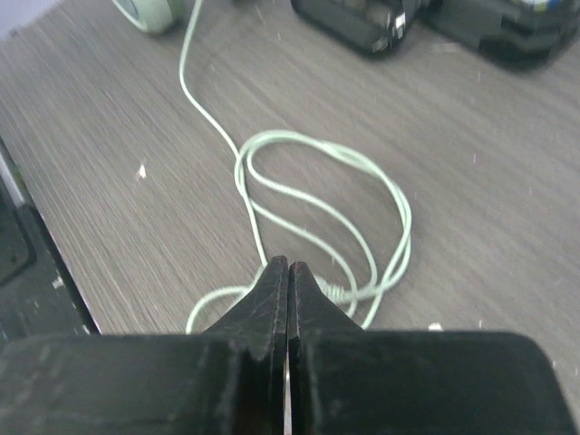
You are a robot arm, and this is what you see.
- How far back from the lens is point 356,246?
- 28.4 cm.
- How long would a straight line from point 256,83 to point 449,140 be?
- 18.5 cm.
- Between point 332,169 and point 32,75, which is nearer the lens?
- Point 332,169.
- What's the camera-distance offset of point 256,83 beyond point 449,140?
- 7.1 cm.
